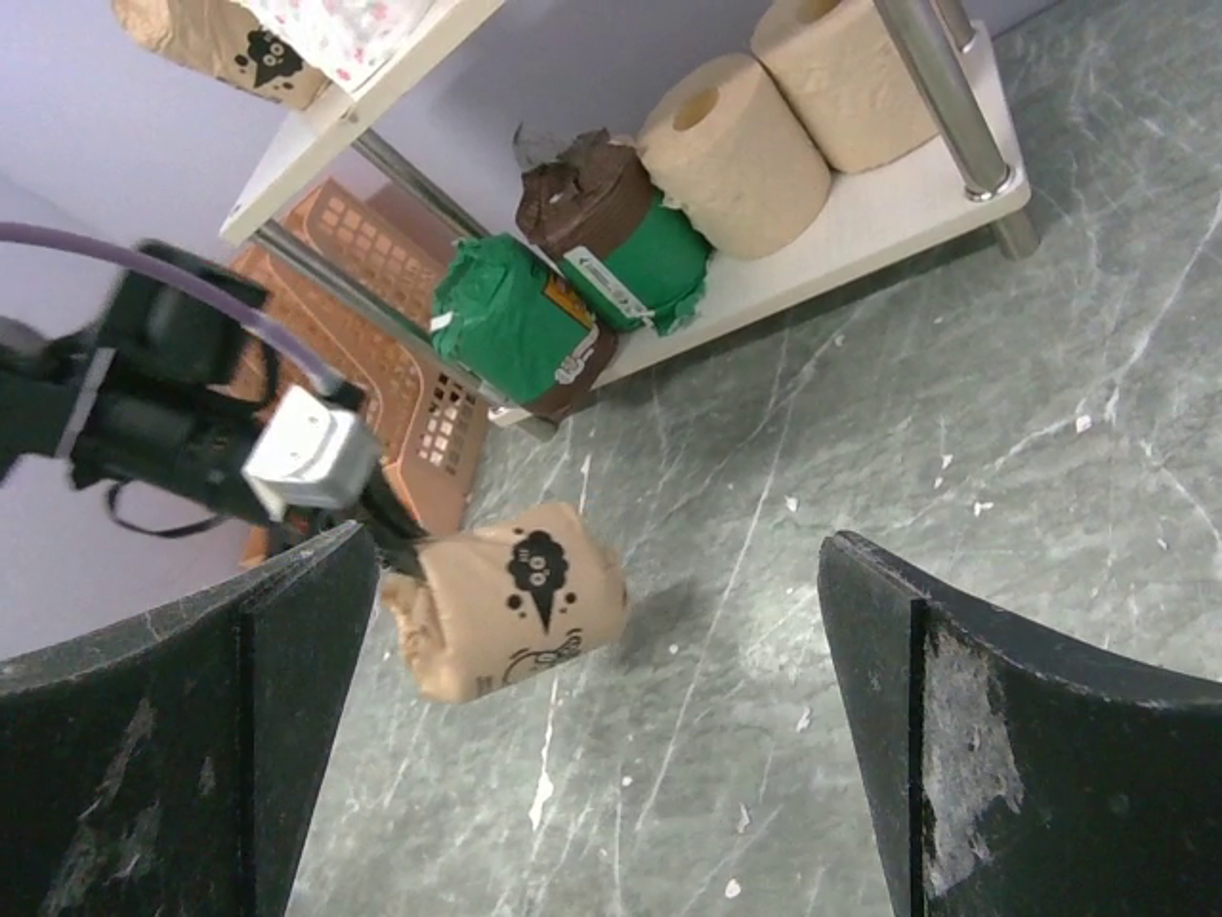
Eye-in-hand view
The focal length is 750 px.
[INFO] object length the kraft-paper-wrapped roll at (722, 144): 14.9 cm
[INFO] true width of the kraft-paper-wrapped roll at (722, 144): 10.4 cm
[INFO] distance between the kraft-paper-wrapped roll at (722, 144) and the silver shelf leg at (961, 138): 15.4 cm
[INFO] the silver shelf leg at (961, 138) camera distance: 44.2 cm
